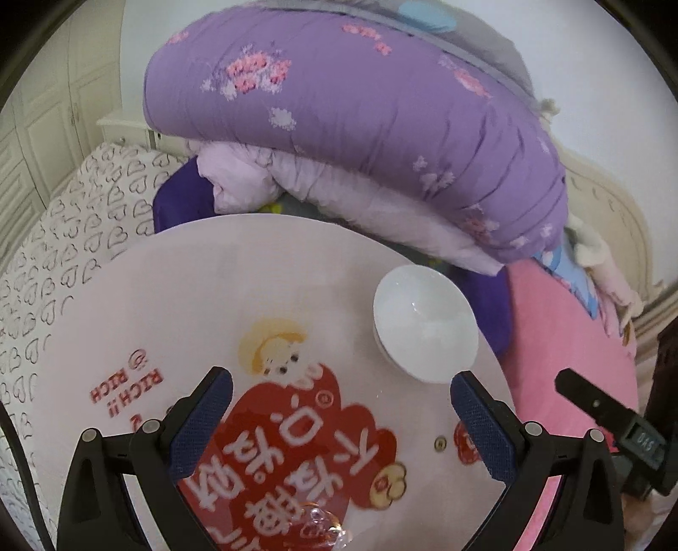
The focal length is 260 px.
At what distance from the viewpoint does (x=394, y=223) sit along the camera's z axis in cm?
53.8

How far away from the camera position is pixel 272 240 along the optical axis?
29.7cm

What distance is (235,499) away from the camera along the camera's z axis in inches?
6.20

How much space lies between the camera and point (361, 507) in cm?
18.1

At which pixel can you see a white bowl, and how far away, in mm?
[426, 324], 254 mm

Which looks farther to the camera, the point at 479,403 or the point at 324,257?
the point at 324,257

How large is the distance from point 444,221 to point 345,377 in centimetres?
39.9

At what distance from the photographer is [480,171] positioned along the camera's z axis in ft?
1.164

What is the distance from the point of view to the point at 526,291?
2.205ft

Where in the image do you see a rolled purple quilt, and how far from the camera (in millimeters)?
(360,119), 323 millimeters

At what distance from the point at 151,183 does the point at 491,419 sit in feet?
3.510

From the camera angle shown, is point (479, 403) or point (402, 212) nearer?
point (479, 403)

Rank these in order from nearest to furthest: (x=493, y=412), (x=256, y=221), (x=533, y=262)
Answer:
(x=493, y=412) < (x=256, y=221) < (x=533, y=262)

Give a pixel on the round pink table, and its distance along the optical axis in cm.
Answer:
(170, 305), 22.2 cm

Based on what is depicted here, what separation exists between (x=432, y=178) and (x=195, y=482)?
0.471m

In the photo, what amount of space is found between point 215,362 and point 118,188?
948mm

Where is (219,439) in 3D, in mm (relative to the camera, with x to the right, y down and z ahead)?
(-97, 117, 181)

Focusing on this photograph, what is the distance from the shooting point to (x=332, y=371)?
9.55 inches

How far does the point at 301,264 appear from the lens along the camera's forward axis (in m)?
0.293

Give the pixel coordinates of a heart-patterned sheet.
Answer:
(64, 237)

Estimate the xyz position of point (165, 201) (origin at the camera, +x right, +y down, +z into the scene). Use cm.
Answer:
(-34.4, -18.2, 43.5)
